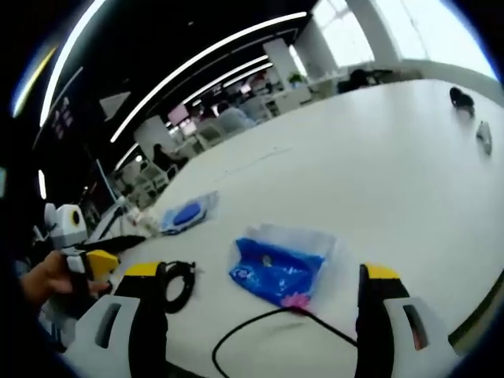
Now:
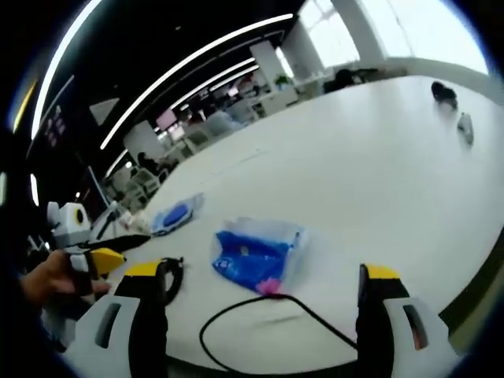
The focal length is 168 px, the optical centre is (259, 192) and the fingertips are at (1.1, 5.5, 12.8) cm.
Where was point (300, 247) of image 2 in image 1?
[332, 260]
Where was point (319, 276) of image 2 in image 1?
[346, 290]
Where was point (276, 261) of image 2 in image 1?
[303, 275]
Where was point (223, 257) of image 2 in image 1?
[241, 266]
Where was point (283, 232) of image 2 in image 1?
[313, 244]
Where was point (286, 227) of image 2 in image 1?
[316, 238]
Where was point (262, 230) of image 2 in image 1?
[288, 239]
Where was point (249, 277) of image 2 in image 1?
[271, 290]
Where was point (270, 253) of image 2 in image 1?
[297, 265]
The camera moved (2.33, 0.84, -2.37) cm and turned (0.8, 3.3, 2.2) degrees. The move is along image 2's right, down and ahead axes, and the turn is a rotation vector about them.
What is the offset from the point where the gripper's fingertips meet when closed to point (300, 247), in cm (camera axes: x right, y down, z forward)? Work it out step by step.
Match in image 1: (332, 260)
Lens distortion: too large to triangulate
Depth by eye ≈ 20.6 cm
Right of the camera ≈ 5.3 cm
Down from the camera ≈ 7.2 cm
From the fingertips = (right, down, depth) - fingertips = (5.3, 7.2, 20.6) - (1.1, 5.5, 12.8) = (4.2, 1.7, 7.8) cm
Would the fingertips close on that exact spot? no
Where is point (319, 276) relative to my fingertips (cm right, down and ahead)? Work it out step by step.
Match in image 1: (346, 290)
Lens distortion: too large to triangulate
Depth by eye ≈ 17.4 cm
Right of the camera ≈ 7.1 cm
Down from the camera ≈ 10.1 cm
From the fingertips = (right, down, depth) - fingertips = (7.1, 10.1, 17.4) - (1.1, 5.5, 12.8) = (6.0, 4.6, 4.6) cm
Would the fingertips close on that exact spot? no
